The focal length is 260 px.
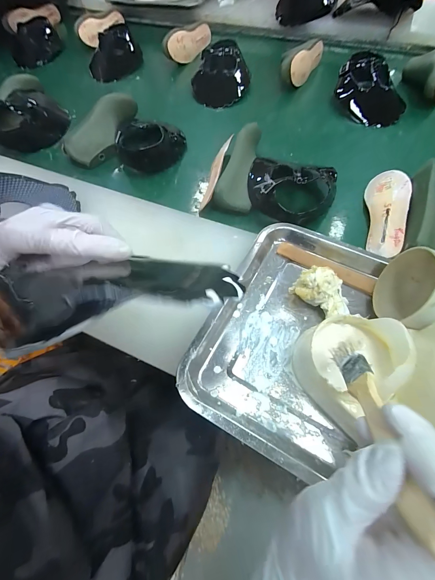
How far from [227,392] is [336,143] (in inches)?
23.17

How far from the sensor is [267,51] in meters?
0.866

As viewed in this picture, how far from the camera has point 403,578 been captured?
0.103 meters

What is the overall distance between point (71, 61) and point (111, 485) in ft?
4.044

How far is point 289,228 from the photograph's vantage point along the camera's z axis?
0.387 metres

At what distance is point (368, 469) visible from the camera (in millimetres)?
125

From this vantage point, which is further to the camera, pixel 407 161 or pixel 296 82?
pixel 296 82

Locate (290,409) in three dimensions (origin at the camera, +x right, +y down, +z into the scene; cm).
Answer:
(8.2, 13.4, 28.6)

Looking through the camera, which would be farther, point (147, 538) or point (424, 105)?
point (424, 105)

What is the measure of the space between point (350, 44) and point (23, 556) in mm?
1216

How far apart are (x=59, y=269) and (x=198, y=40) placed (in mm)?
988

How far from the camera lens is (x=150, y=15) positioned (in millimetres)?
973

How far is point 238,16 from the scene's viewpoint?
2.950 ft

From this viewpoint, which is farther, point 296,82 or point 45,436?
point 296,82

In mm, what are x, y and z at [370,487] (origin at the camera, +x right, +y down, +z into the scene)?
(73, 94, 122)

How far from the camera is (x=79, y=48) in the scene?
0.914 meters

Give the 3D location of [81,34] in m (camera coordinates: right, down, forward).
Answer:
(-0.458, -0.863, 0.864)

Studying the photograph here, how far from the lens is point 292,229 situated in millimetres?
387

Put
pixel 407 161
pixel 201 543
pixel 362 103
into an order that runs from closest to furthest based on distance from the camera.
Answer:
1. pixel 407 161
2. pixel 362 103
3. pixel 201 543

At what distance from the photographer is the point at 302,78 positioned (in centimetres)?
67.2

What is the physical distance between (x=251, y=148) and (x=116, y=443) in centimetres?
54.0

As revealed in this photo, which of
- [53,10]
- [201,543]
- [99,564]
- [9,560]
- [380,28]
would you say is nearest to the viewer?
[9,560]

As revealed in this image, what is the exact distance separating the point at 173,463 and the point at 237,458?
66.9cm
